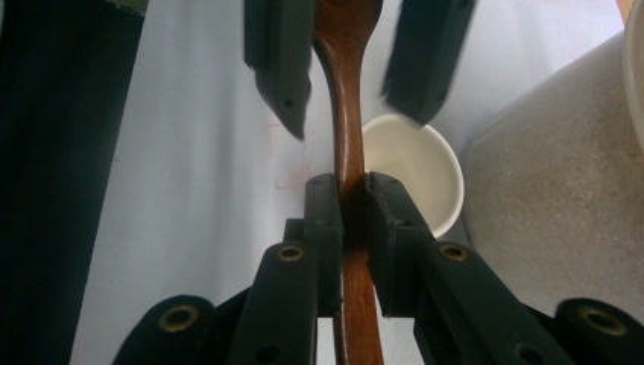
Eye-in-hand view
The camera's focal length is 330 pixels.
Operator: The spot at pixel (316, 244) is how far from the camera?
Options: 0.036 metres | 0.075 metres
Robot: 0.075 metres
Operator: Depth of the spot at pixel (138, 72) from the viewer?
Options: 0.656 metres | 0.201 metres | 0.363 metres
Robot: 0.201 metres
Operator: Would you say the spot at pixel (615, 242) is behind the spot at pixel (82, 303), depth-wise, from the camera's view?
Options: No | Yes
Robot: No
